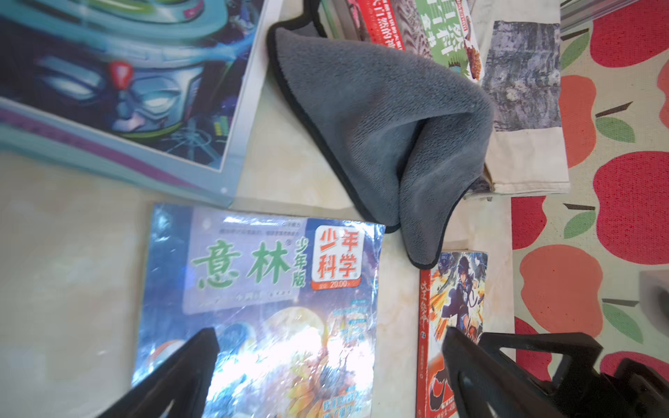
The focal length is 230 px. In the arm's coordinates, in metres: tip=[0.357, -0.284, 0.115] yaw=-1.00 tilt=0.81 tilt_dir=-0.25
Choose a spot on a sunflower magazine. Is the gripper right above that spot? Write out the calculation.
Sunflower magazine: pixel (260, 288)
Going straight down, the gripper lands at: (250, 284)
Error right in the image ~ 0.008 m
Error up in the image ~ -0.004 m
Image right, in the arm's axes = (cos(yaw), sin(yaw)) = (cos(-1.00), sin(-1.00)) = (0.540, -0.841)
Image up, in the arm's axes = (-sin(yaw), cos(yaw)) = (0.841, 0.540)
Move = error right * image right + error up * image up = 0.008 * (0.540, -0.841) + (-0.004) * (0.841, 0.540) = (0.001, -0.009) m
New position = tip + move = (0.357, -0.284) + (0.001, -0.009) = (0.358, -0.293) m
Distance to move = sqrt(0.001**2 + (-0.009)**2) = 0.009 m
Lined up (within 0.02 m)? 0.009 < 0.02, so yes
